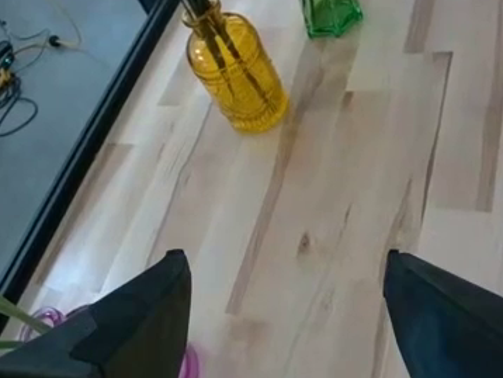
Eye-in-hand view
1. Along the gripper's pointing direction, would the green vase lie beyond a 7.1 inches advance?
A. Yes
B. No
A
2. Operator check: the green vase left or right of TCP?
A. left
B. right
B
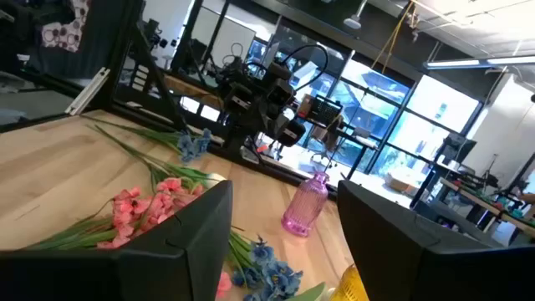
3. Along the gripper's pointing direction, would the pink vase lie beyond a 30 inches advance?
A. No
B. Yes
A
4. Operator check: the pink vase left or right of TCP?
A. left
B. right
B
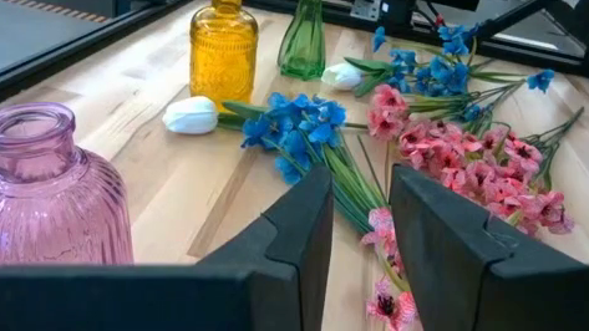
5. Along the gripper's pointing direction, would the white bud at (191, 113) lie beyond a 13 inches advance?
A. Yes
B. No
B
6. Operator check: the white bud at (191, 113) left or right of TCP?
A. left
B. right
A
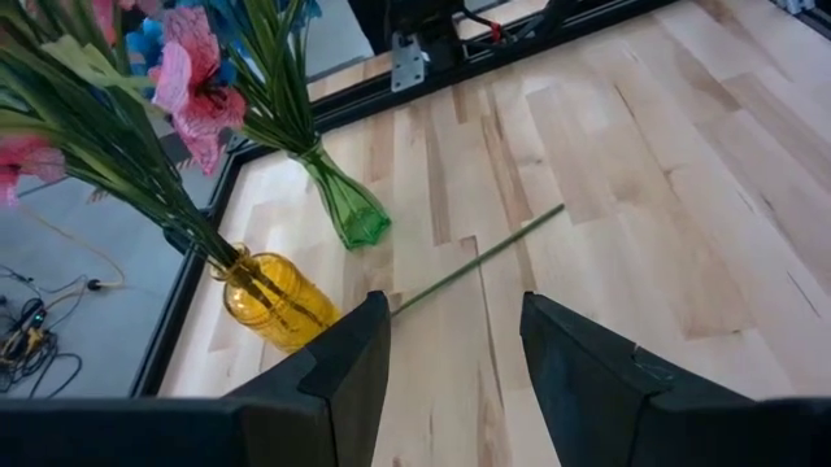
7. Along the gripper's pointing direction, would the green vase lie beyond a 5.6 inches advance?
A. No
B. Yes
B
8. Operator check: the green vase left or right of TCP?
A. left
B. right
A
